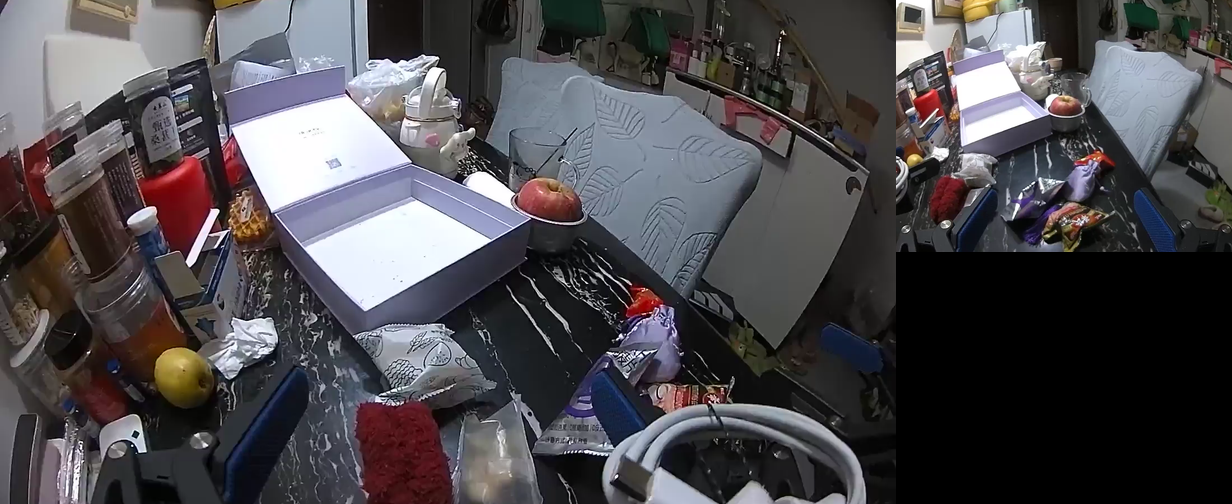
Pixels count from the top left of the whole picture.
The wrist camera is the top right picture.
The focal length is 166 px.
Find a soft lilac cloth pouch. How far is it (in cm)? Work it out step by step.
Pixel: (1083, 184)
Endpoints: (1068, 175), (1095, 185)
Size in the image = √((1095 - 1068)² + (185 - 175)²) = 29 px
Physical size ≈ 4.7 cm
Depth = focal length × physical size / size in the image = 166 × 4.7 / 29 = 26.9 cm
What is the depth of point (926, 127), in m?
0.340
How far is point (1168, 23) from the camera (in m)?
1.566
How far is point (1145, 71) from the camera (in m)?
0.489
